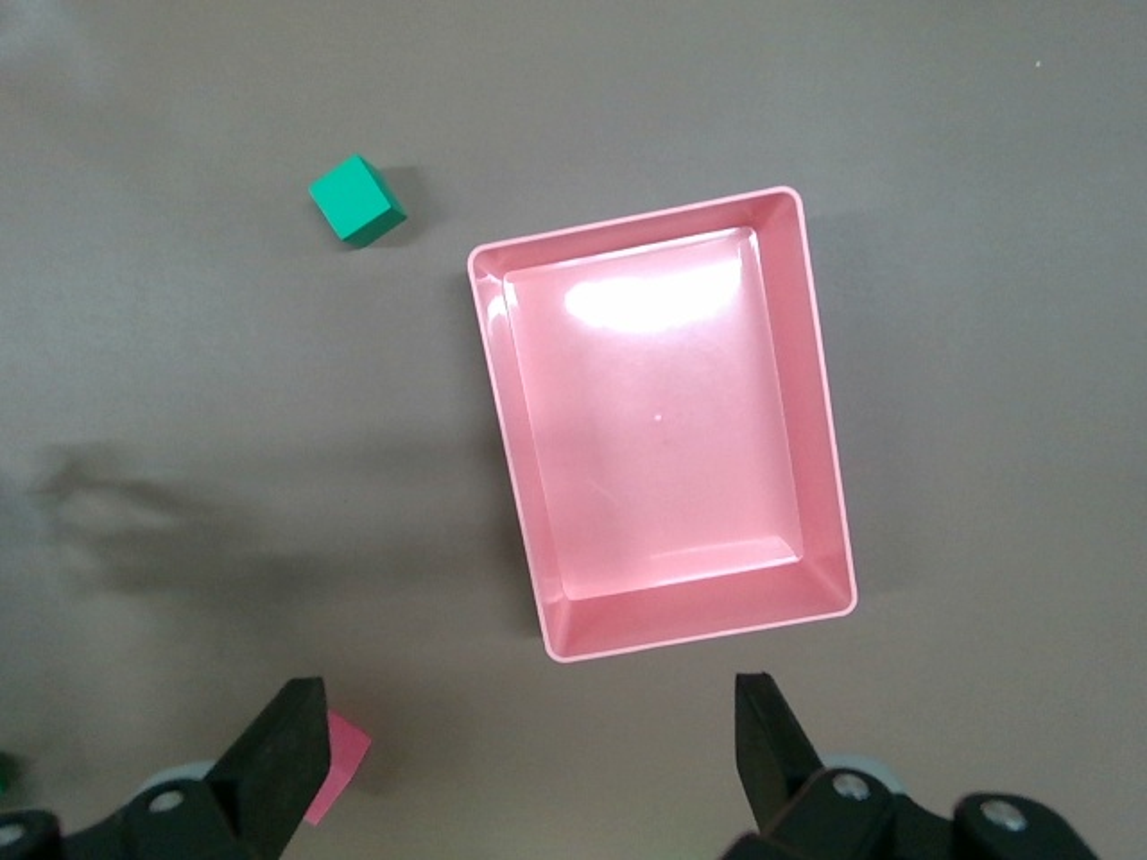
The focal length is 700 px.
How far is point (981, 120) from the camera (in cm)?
56.2
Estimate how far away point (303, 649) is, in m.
0.654
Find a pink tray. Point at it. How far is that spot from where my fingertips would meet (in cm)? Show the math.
Where the fingertips would meet: pixel (532, 685), depth ≈ 16.4 cm
Pink tray: pixel (816, 412), depth ≈ 53.0 cm
Ahead = object depth - fingertip depth = 53.0 - 16.4 = 36.6 cm
Right of the fingertips ≈ 19.3 cm
Down from the fingertips ≈ -7.5 cm
Distance = sqrt(ahead^2 + right^2 + down^2) = sqrt(36.6^2 + 19.3^2 + (-7.5)^2) = 42.1 cm
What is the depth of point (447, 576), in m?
0.637
